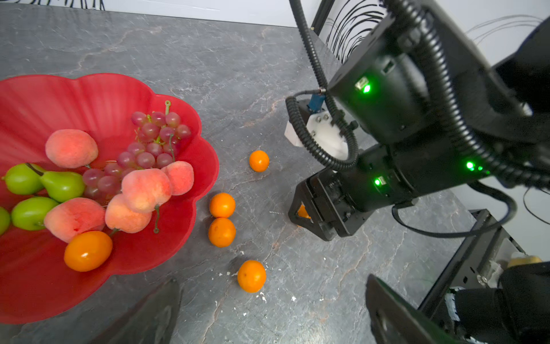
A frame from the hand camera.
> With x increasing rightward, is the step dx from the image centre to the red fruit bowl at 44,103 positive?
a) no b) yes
a
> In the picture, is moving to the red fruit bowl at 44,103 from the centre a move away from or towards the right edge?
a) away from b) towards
a
